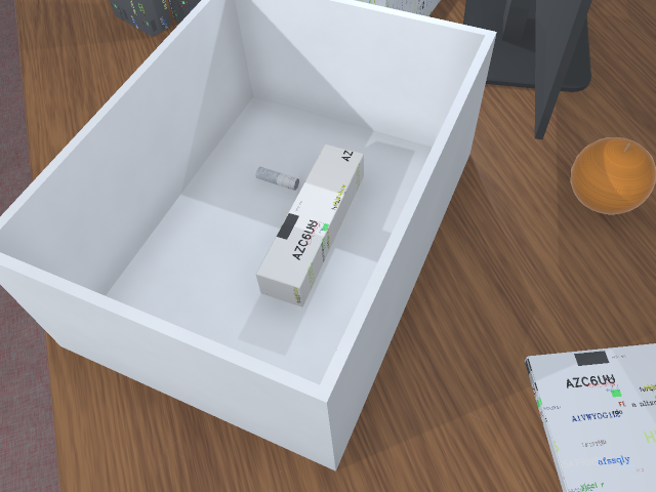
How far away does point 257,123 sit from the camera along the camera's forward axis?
2.477ft

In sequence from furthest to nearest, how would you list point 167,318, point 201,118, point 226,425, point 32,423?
point 32,423 > point 201,118 > point 167,318 > point 226,425

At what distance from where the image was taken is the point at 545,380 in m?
0.54

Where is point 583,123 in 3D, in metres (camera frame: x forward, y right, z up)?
(0.734, 0.316, 0.151)

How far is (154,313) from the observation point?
60.6 cm

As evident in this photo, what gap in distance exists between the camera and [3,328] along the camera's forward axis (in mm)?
1436

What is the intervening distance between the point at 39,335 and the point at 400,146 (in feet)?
3.60

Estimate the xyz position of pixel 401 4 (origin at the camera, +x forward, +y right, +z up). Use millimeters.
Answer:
(749, 92, 304)

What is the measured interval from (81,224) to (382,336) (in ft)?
0.97

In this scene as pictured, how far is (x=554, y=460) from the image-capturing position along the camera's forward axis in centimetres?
51.0

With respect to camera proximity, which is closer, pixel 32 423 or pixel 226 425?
pixel 226 425

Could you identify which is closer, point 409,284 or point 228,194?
point 409,284

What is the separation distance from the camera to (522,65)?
785 mm

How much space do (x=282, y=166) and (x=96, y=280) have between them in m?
0.25

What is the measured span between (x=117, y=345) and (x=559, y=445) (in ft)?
1.25

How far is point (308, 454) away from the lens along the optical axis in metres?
0.51

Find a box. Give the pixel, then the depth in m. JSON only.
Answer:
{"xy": [311, 226], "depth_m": 0.611}

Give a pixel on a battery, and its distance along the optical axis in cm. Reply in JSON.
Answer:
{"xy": [278, 178], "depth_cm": 68.4}

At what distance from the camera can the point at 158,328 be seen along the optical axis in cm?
40.8
